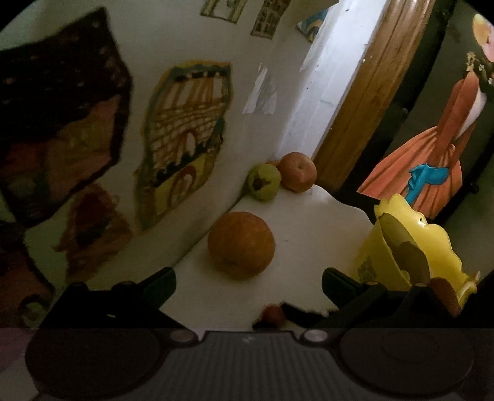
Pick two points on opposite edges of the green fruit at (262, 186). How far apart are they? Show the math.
True size ~ 5.2 cm
Edges: (260, 200), (266, 164)
Size in the image = sqrt((266 - 260)**2 + (200 - 164)**2) = 36 px
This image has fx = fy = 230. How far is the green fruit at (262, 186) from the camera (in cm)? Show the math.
Depth = focal length * true size / size in the image = 230 * 5.2 / 36 = 33.2 cm
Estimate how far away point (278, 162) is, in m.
0.394
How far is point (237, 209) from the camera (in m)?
0.311
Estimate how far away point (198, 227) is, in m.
0.225
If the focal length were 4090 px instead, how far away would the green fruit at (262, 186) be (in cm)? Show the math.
Depth = focal length * true size / size in the image = 4090 * 5.2 / 36 = 590.8 cm
